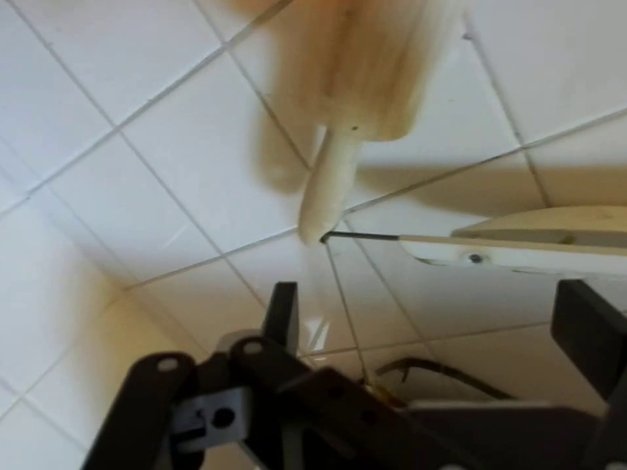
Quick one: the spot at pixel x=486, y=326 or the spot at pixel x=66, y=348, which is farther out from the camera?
spot at pixel x=66, y=348
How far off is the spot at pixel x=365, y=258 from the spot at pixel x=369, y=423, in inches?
8.8
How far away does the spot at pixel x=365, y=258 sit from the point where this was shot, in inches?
12.0
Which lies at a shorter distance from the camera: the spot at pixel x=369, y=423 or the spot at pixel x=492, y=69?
spot at pixel x=369, y=423
